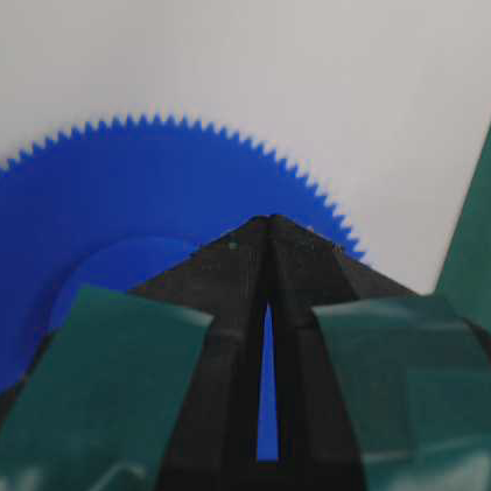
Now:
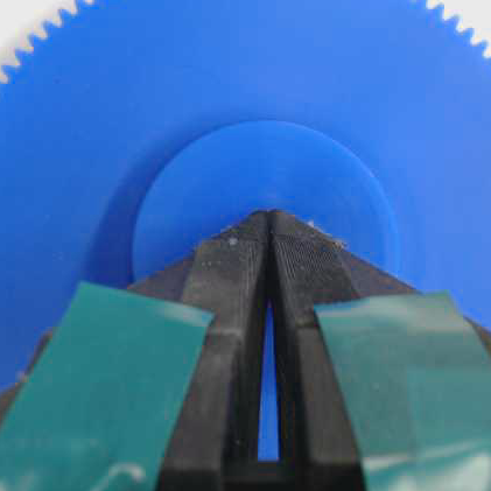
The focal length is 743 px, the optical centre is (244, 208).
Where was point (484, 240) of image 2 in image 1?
hidden
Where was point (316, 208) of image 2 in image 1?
hidden
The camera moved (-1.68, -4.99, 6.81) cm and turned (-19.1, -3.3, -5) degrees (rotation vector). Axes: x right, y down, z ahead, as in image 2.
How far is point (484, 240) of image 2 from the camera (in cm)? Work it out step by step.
Match in image 1: hidden, so can't triangulate
Estimated depth ≈ 16.3 cm
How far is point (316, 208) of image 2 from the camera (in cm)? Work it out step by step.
Match in image 1: hidden, so can't triangulate
Estimated depth ≈ 16.0 cm
